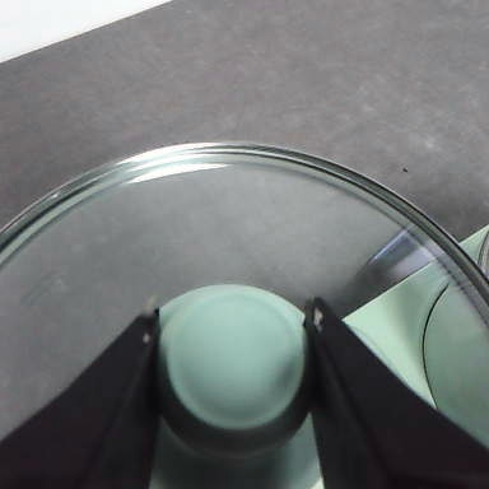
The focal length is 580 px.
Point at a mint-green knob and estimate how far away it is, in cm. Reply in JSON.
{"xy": [233, 394], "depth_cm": 10.0}
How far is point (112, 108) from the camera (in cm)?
50.9
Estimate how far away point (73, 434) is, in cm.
7.6
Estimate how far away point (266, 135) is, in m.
0.502
